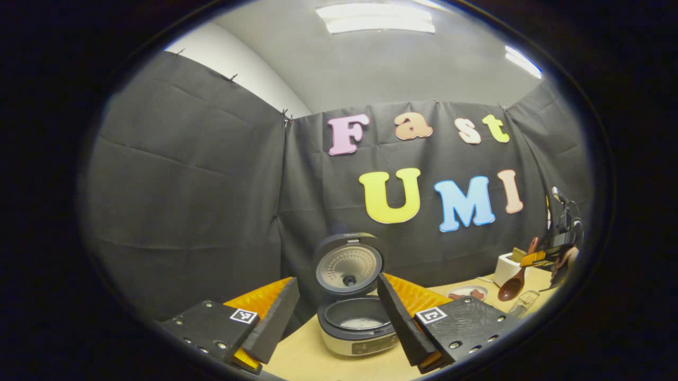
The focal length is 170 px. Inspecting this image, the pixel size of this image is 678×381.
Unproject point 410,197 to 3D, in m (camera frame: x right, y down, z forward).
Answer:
(0.390, 0.033, 0.862)

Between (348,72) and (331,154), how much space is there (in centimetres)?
196.7

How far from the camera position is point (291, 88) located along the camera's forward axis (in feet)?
7.62

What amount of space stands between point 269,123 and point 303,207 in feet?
2.58

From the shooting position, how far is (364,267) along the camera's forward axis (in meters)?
0.51

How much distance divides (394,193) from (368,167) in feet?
0.79

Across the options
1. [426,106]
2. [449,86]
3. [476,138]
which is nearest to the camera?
[476,138]

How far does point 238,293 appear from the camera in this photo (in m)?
0.60

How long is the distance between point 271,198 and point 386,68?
8.041ft

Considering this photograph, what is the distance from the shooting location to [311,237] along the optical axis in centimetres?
98.0

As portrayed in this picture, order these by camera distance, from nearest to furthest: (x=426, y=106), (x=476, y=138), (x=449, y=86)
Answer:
1. (x=476, y=138)
2. (x=426, y=106)
3. (x=449, y=86)

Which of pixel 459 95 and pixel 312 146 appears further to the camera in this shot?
pixel 459 95

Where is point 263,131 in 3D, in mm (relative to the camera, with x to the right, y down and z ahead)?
(-546, -504, 1073)

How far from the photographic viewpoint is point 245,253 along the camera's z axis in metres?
0.74

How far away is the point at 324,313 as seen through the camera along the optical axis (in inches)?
14.97

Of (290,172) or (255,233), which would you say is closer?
(255,233)

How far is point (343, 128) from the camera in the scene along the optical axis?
1159 millimetres

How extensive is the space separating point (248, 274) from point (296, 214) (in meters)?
0.52

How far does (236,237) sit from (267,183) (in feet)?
1.49

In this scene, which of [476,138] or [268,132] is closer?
[476,138]

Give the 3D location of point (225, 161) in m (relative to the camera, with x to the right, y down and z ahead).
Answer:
(-0.611, -0.192, 0.752)

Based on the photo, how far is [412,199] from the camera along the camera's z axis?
0.85 meters

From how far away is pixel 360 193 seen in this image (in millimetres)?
968
